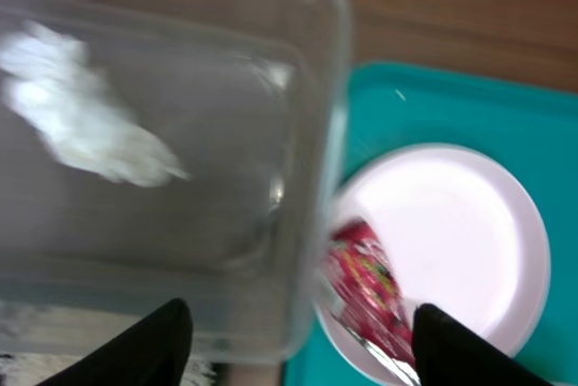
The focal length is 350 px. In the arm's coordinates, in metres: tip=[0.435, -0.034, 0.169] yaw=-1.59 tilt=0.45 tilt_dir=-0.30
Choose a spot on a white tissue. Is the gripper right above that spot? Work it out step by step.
White tissue: pixel (59, 94)
Going straight down, the gripper lands at: (273, 233)
Error right in the image ≈ -0.137 m
Error up in the image ≈ 0.093 m
Image right, in the arm's axes = (cos(yaw), sin(yaw)) = (cos(-1.59), sin(-1.59)) = (-0.019, -1.000)
Image up, in the arm's axes = (-sin(yaw), cos(yaw)) = (1.000, -0.019)
Move = error right × image right + error up × image up = -0.137 × (-0.019, -1.000) + 0.093 × (1.000, -0.019) = (0.096, 0.135) m
Target = tip + move = (0.435, -0.034) + (0.096, 0.135) = (0.531, 0.101) m
Length of the move = √(0.096² + 0.135²) = 0.166 m
Lined up (within 0.02 m)? 0.166 ≥ 0.02, so no
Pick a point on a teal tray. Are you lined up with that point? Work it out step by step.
Teal tray: pixel (556, 134)
Going straight down, the gripper lands at: (273, 233)
Error right in the image ≈ 0.238 m
Error up in the image ≈ 0.082 m
Image right, in the arm's axes = (cos(yaw), sin(yaw)) = (cos(-1.59), sin(-1.59)) = (-0.019, -1.000)
Image up, in the arm's axes = (-sin(yaw), cos(yaw)) = (1.000, -0.019)
Move = error right × image right + error up × image up = 0.238 × (-0.019, -1.000) + 0.082 × (1.000, -0.019) = (0.077, -0.240) m
Target = tip + move = (0.435, -0.034) + (0.077, -0.240) = (0.512, -0.274) m
Length of the move = √(0.077² + (-0.240)²) = 0.252 m
Lined up (within 0.02 m)? 0.252 ≥ 0.02, so no
